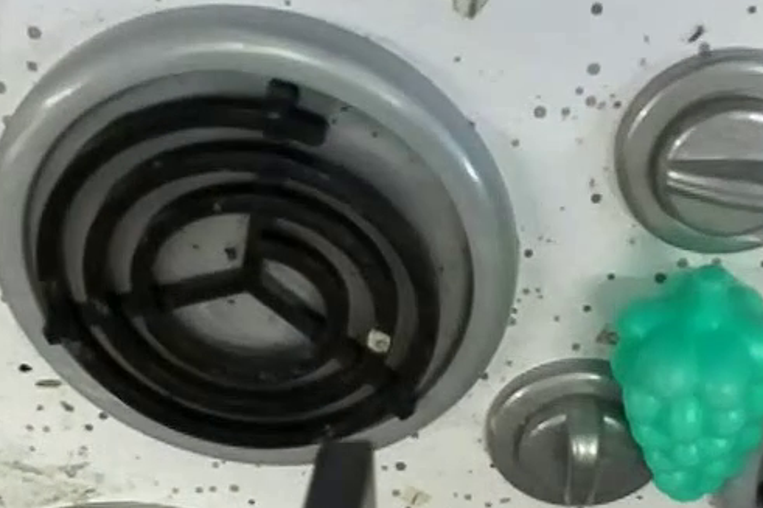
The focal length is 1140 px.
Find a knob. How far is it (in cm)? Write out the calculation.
Pixel: (729, 143)
Edge pixels: (730, 50), (730, 250)
Apparent size = 250 - 50 = 200 px
True size ≈ 5.0 cm
Depth = focal length × true size / apparent size = 1140 × 5.0 / 200 = 28.5 cm
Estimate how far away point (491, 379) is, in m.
0.32
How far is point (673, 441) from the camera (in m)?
0.29
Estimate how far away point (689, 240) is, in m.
0.28
